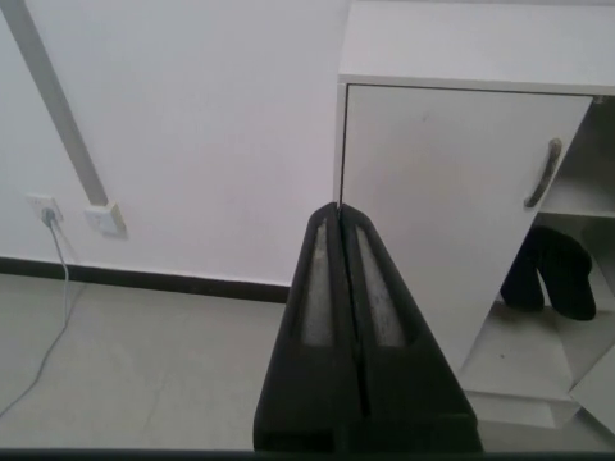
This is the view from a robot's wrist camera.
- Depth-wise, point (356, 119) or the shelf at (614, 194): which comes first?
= point (356, 119)
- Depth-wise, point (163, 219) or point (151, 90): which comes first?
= point (151, 90)
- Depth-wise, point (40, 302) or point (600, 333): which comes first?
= point (600, 333)
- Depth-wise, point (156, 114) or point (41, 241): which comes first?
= point (156, 114)
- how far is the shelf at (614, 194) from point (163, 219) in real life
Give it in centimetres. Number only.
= 83.8
